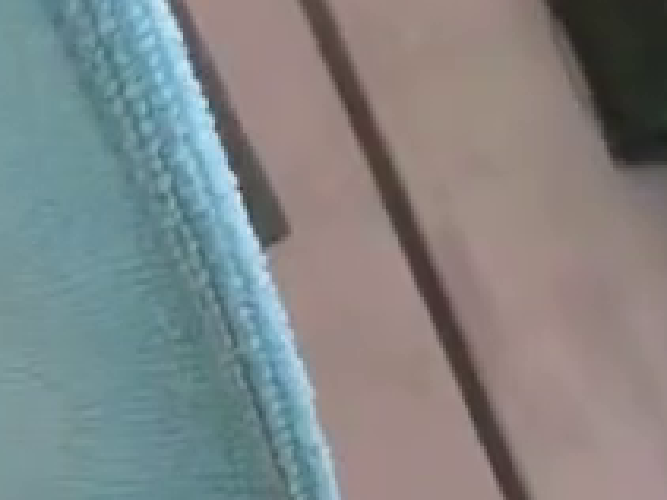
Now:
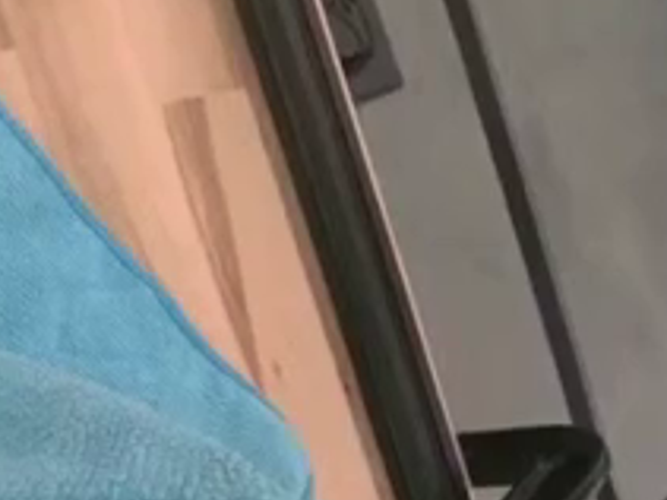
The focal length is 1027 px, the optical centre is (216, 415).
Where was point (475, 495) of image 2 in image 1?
out of view
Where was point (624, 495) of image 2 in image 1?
out of view
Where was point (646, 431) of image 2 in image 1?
out of view
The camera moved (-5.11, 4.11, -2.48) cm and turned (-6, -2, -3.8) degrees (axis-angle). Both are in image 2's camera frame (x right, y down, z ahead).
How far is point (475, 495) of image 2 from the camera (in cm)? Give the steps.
Same point in image 1: out of view, so can't triangulate
Depth by eye ≈ 40.6 cm
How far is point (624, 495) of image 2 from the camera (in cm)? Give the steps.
Same point in image 1: out of view, so can't triangulate
Depth by eye ≈ 199.8 cm
